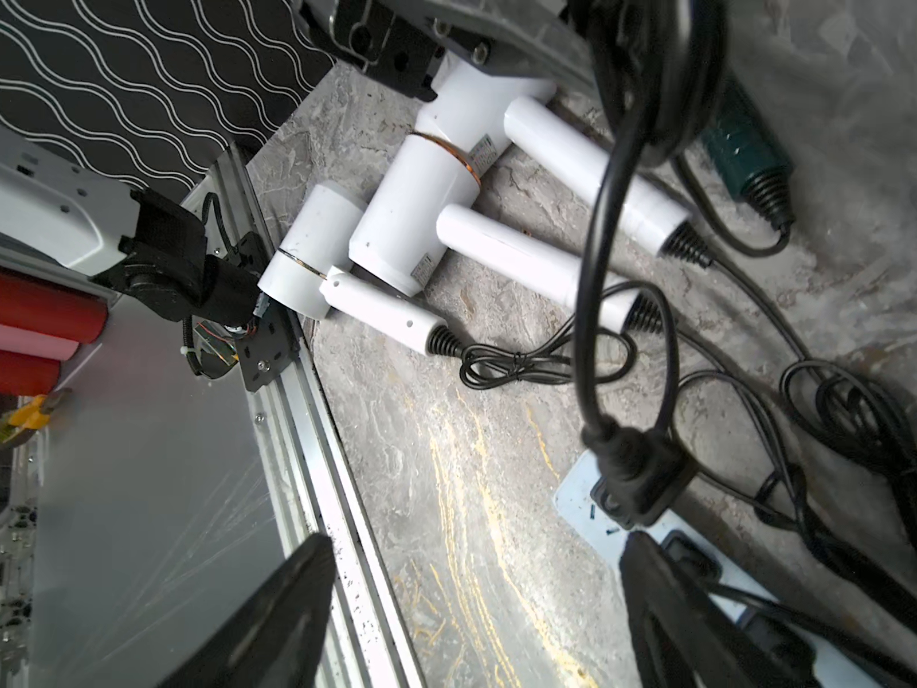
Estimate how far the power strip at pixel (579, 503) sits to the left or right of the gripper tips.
62 millimetres right.
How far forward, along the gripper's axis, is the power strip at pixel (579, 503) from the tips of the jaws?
115 millimetres.
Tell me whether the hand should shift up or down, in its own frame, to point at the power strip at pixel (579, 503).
Down.
